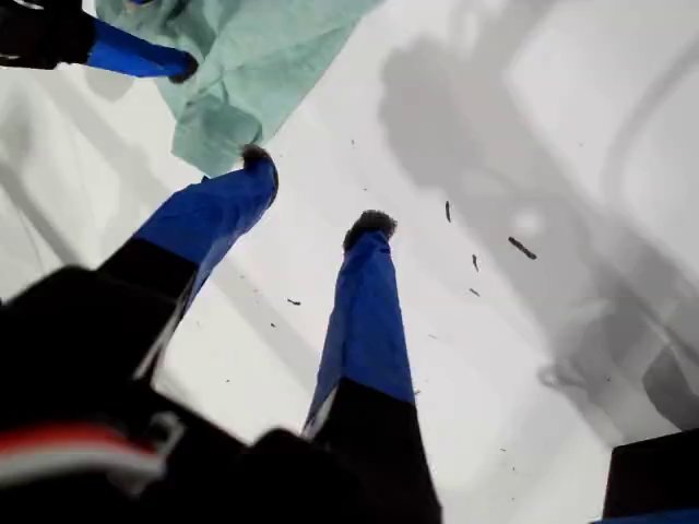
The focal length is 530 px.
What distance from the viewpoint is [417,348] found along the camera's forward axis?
1.031 feet

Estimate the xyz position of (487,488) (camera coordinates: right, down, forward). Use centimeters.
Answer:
(8.4, 13.5, 32.1)

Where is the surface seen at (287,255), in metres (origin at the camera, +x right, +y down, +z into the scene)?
(-0.038, -0.004, 0.349)

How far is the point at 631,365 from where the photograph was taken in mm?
249

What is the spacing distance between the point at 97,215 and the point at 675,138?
417mm

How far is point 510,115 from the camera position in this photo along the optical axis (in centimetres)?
24.0

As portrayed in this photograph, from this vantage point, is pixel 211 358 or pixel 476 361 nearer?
pixel 476 361

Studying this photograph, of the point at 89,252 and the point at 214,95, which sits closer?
the point at 214,95

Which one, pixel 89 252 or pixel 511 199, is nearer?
pixel 511 199

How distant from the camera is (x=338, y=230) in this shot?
0.318m

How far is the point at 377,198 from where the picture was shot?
0.966 ft

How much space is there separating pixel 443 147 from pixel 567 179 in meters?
0.059

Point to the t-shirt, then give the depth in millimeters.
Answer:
(246, 66), 301 millimeters

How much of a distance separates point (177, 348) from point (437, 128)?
0.998ft

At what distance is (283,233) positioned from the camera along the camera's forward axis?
0.344 m

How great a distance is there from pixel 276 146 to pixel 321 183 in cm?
3.7

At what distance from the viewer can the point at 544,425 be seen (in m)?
0.285

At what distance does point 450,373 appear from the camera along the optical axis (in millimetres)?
308
